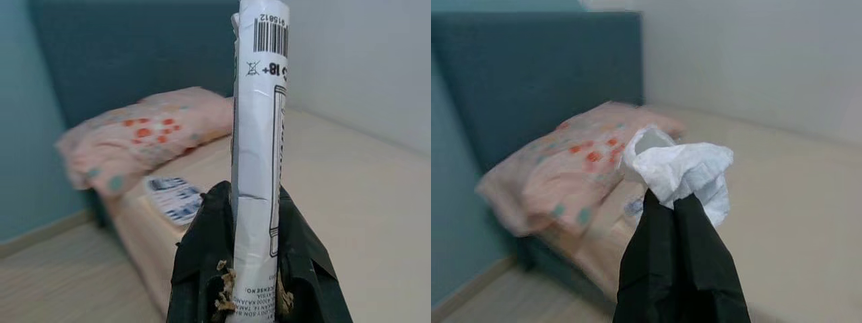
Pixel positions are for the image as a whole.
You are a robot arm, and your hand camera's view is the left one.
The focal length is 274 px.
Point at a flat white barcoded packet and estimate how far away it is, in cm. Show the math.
Position in the image: (260, 134)
Edge pixels: (232, 160), (281, 162)
Apparent size = √((281 − 232)² + (162 − 160)²) = 49 px
Real size ≈ 1.3 cm
Distance from the camera = focal length × real size ÷ apparent size = 274 × 1.3 ÷ 49 = 7.3 cm
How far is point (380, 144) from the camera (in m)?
0.960
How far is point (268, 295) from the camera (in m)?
0.067
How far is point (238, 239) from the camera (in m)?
0.068
